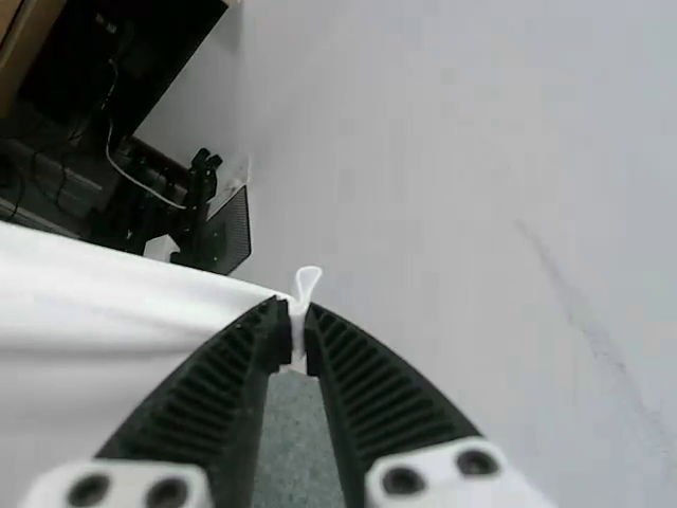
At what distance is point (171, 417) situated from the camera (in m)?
0.088

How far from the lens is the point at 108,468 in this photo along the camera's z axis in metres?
0.073

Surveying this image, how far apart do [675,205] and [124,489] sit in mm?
314

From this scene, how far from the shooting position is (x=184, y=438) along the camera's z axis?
84mm

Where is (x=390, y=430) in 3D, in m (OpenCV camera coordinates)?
(0.011, 0.033, 0.086)

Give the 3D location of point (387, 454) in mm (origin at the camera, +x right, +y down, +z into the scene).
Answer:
(9, 35, 82)

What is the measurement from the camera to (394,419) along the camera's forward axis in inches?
3.49

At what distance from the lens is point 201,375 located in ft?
0.328

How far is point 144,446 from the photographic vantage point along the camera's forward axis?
0.080 m

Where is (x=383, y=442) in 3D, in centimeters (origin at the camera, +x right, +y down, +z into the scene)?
(0.9, 3.4, 8.4)

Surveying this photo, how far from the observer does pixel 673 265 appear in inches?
10.58

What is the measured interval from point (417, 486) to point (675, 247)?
0.269 metres

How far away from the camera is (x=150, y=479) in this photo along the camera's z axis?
71 mm

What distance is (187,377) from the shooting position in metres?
0.098
